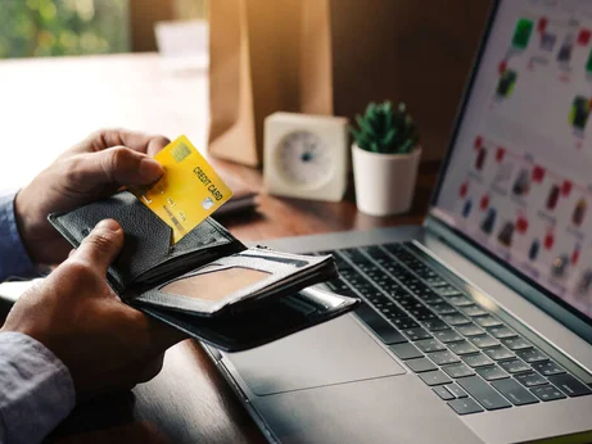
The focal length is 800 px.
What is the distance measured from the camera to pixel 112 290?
718 mm

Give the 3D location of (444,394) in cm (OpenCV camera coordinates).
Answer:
(13, 15, 70)

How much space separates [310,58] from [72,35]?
2678mm

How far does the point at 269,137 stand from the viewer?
47.5 inches

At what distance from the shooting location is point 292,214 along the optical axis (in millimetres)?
1166

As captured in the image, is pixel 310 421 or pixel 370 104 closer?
pixel 310 421

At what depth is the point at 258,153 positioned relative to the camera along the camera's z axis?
4.38 ft

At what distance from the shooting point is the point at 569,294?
2.77 ft

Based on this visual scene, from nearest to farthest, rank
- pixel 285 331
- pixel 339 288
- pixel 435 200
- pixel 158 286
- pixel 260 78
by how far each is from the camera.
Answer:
1. pixel 285 331
2. pixel 158 286
3. pixel 339 288
4. pixel 435 200
5. pixel 260 78

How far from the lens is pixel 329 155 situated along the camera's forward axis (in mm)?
1201

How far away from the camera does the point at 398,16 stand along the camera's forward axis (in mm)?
1264

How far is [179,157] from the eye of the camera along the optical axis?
82cm

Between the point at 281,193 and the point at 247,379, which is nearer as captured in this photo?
the point at 247,379

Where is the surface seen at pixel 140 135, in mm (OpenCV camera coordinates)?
(-188, -105, 964)

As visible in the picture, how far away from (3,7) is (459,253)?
2.99 metres

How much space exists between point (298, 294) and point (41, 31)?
10.9ft

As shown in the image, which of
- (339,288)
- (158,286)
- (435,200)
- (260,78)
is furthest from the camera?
(260,78)

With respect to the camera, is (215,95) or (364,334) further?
(215,95)

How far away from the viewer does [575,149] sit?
89 cm

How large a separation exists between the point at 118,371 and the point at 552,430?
0.37 meters

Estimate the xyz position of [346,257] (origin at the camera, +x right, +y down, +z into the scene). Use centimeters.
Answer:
(6, 4, 97)

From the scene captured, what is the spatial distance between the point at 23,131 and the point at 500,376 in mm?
1079

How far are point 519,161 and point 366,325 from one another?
306 mm
